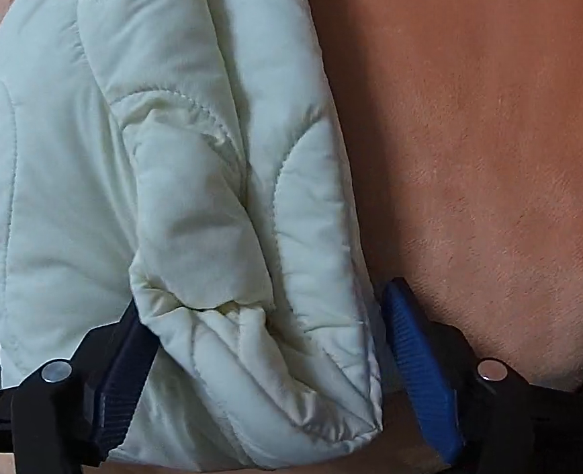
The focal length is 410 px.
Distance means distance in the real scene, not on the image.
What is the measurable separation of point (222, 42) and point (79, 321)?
0.336 ft

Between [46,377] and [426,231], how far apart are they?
0.111m

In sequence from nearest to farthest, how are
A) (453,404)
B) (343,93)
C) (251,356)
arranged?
(453,404) < (251,356) < (343,93)

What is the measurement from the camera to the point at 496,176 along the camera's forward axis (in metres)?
0.116

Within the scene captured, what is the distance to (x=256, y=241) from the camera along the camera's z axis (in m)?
0.110

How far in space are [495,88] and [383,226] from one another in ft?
0.195

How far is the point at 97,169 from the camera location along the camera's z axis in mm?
122

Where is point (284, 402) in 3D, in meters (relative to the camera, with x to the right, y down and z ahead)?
(-0.001, 0.040, 0.095)

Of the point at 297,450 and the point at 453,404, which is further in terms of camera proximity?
the point at 297,450

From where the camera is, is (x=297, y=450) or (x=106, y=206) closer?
(x=297, y=450)

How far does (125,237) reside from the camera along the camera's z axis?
0.395 ft

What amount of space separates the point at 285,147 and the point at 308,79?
0.022 meters

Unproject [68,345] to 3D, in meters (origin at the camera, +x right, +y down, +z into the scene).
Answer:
(-0.071, 0.037, 0.118)

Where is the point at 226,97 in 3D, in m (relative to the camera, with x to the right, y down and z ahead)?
(-0.019, -0.040, 0.115)

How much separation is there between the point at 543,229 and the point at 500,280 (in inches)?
0.77

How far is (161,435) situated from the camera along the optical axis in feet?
0.350

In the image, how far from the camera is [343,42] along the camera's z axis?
0.156 meters

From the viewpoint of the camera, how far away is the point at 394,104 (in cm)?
14.0

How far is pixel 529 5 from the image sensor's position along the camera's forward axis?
111mm

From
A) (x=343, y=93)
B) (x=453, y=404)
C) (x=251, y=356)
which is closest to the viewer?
(x=453, y=404)

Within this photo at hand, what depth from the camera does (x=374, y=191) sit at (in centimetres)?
13.9
